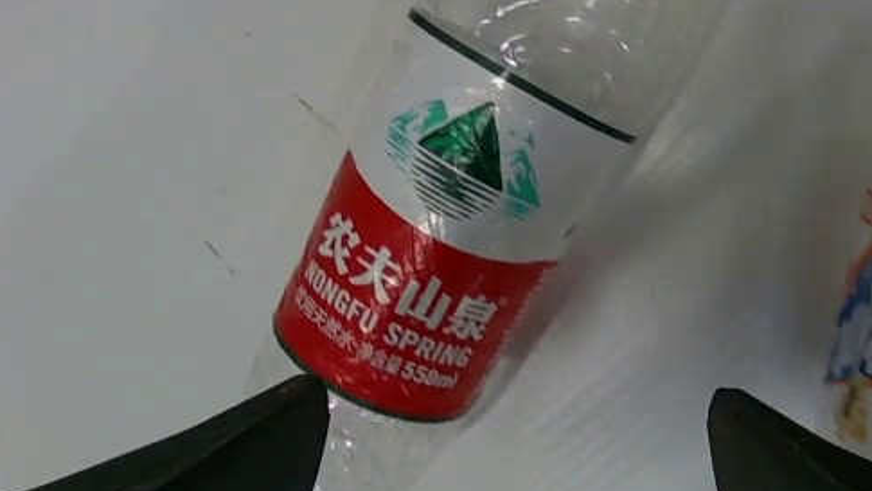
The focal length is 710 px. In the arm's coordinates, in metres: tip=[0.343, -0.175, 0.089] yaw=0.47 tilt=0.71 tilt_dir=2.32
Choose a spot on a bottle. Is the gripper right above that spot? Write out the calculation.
Bottle: pixel (520, 92)
Going straight down, the gripper lands at: (583, 323)
Gap right in the image ≈ -0.003 m
Gap up in the image ≈ 0.063 m
Image right, in the arm's axes = (cos(yaw), sin(yaw)) = (cos(0.47), sin(0.47)) = (0.892, 0.453)
Image up, in the arm's axes = (-sin(yaw), cos(yaw)) = (-0.453, 0.892)
Move = gap right · image right + gap up · image up = -0.003 · (0.892, 0.453) + 0.063 · (-0.453, 0.892) = (-0.031, 0.055) m
Goal = tip + move = (0.343, -0.175) + (-0.031, 0.055) = (0.312, -0.120) m
Length of the move = √((-0.031)² + 0.055²) = 0.063 m
Lined up (within 0.02 m)? 0.063 ≥ 0.02, so no
